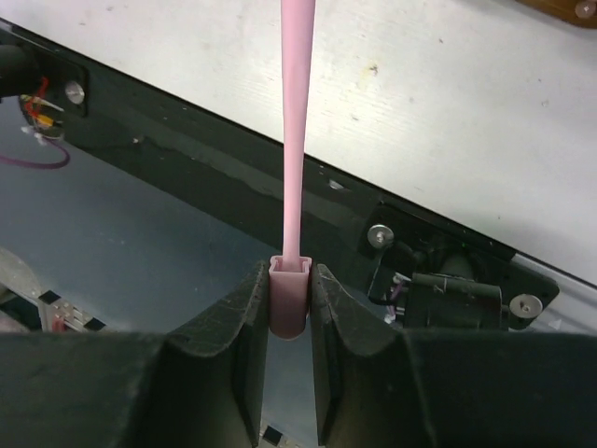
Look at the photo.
The camera is separated from point (276, 246) by 0.48 meters.
Between point (276, 246) and point (94, 21), the distance is 0.36 meters.
By my estimate, point (163, 299) is 0.62 meters from the camera.
The camera sees point (80, 275) at a depth of 0.69 meters.
Between point (173, 43) and point (145, 316), the more distant from the lens is point (145, 316).
The estimated depth of point (138, 40) from the camera is 0.43 meters.
